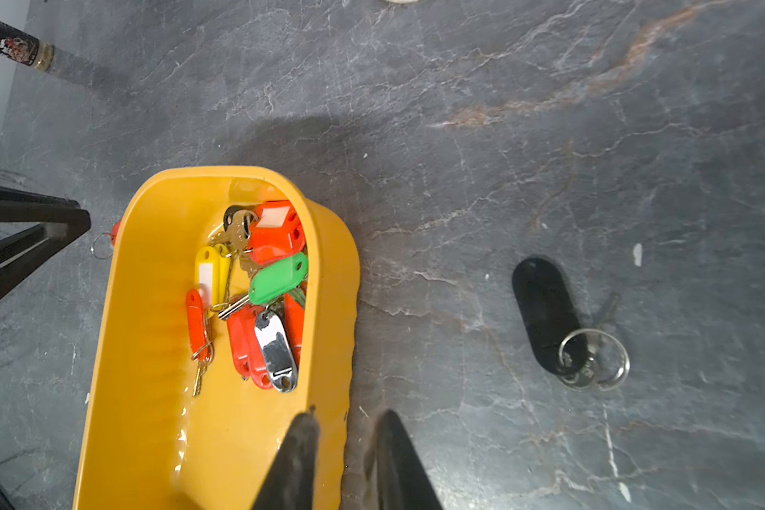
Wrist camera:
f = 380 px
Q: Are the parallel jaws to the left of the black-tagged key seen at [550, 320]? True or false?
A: True.
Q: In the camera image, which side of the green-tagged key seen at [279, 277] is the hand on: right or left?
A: Right.
